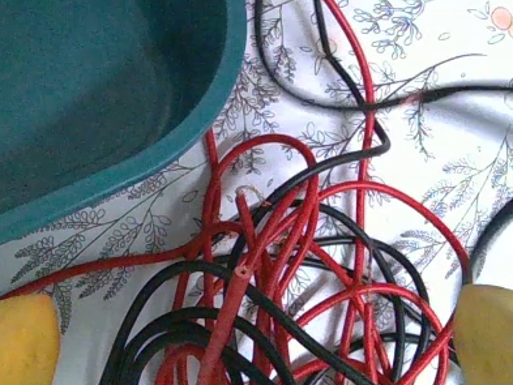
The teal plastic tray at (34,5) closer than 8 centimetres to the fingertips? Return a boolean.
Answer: false
